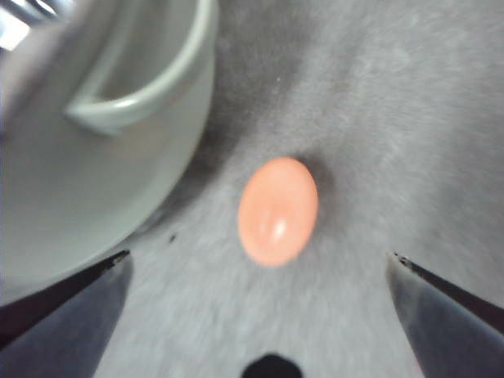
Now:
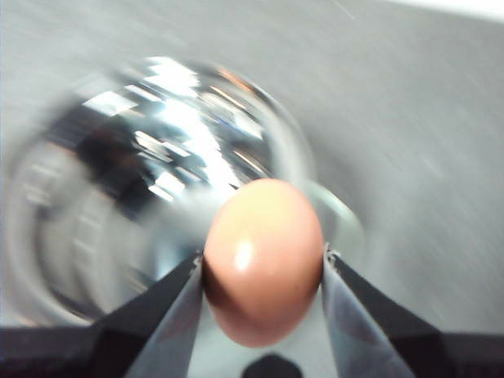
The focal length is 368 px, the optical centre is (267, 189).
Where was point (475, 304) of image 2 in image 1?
[447, 145]
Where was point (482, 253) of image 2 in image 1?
[463, 68]
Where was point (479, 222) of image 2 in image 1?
[462, 20]
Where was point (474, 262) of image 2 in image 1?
[449, 83]
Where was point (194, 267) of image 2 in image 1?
on the gripper
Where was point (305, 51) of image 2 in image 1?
out of view
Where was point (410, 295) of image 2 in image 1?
[352, 143]
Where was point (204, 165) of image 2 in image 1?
out of view
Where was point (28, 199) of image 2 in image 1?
out of view
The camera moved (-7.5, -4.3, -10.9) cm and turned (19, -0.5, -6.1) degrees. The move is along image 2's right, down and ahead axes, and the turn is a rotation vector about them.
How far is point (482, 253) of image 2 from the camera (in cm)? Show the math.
Same point in image 1: (463, 68)
Lens distortion: small
With the camera's turn undone = (463, 68) rotated by (-19, 0.5, 6.1) degrees = (464, 214)
Shift in y = 214 - 253 = -39 px
Pixels from centre = 214 - 189 = 25 px
Depth = (focal length × move down - pixels from centre × move ahead) / shift = (368 × (-4.3) - 25 × (-10.9)) / (-39) = (-1582.4 - (-272.5)) / (-39) = -1309.9 / (-39) = 33.6 cm
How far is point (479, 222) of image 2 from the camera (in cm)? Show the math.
Same point in image 1: (462, 20)
Lens distortion: small
With the camera's turn undone = (462, 20) rotated by (-19, 0.5, 6.1) degrees = (460, 171)
Shift in y = 171 - 222 = -51 px
Pixels from centre = 171 - 189 = -18 px
Depth = (focal length × move down - pixels from centre × move ahead) / shift = (368 × (-4.3) - (-18) × (-10.9)) / (-51) = (-1582.4 - 196.2) / (-51) = -1778.6 / (-51) = 34.9 cm
